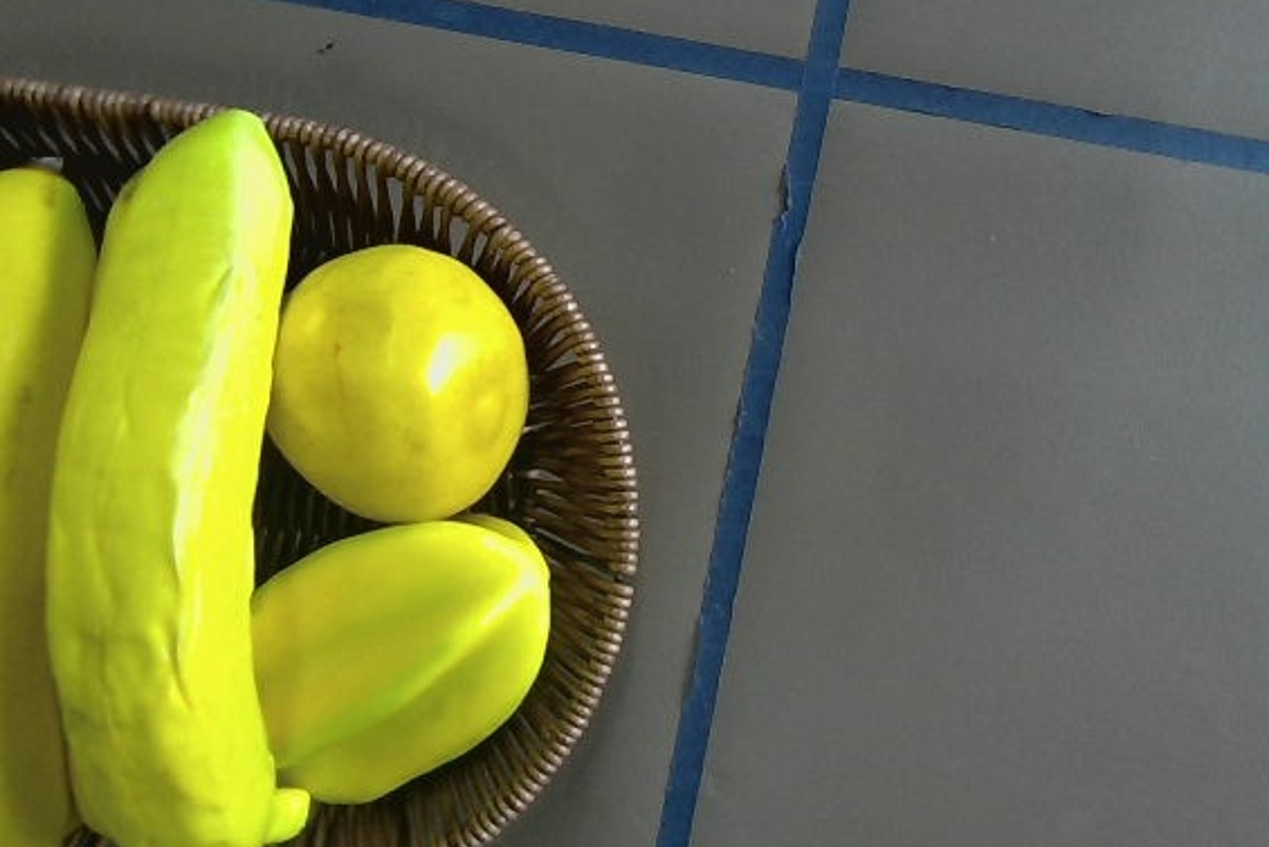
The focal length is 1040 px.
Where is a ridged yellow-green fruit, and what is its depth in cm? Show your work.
Location: (400, 654)
Opposite edges: (380, 531), (432, 768)
Size in pixels = sqrt((432 - 380)^2 + (768 - 531)^2) = 243 px
Actual size: about 6.3 cm
Distance = focal length * actual size / size in pixels = 1040 * 6.3 / 243 = 27.0 cm
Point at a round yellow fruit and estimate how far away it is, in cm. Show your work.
Location: (400, 383)
Opposite edges: (398, 246), (398, 522)
Size in pixels = 522 - 246 = 276 px
Actual size: about 7.1 cm
Distance = focal length * actual size / size in pixels = 1040 * 7.1 / 276 = 26.8 cm
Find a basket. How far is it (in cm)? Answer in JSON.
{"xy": [589, 488], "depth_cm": 30.2}
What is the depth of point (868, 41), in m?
0.331
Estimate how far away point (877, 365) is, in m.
0.332
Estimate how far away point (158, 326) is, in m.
0.232
